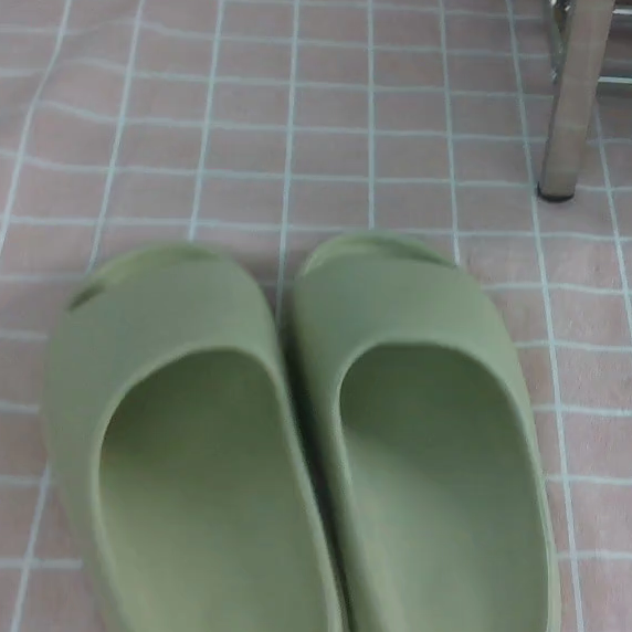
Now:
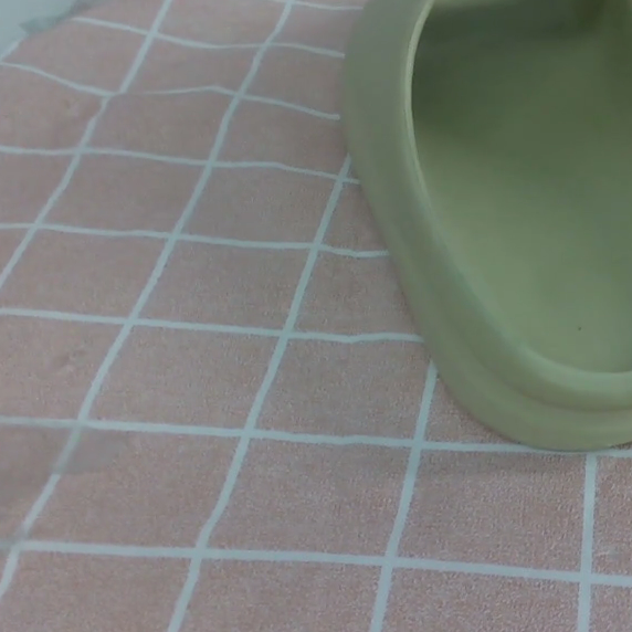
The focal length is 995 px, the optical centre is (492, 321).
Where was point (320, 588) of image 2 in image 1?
out of view
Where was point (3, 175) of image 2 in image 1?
out of view
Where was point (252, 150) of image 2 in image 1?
out of view
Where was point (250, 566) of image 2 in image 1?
out of view
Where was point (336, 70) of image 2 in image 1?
[42, 354]
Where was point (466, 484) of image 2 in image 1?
out of view
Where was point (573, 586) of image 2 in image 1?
out of view
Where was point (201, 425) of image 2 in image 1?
out of view
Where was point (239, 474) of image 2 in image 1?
out of view
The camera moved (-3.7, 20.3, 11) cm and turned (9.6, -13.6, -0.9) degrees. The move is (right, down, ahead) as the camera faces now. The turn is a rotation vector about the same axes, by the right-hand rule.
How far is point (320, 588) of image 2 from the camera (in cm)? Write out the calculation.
Match in image 1: out of view, so can't triangulate
Depth ~ 24.4 cm
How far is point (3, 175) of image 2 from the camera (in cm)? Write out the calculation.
Match in image 1: out of view, so can't triangulate
Depth ~ 37.0 cm
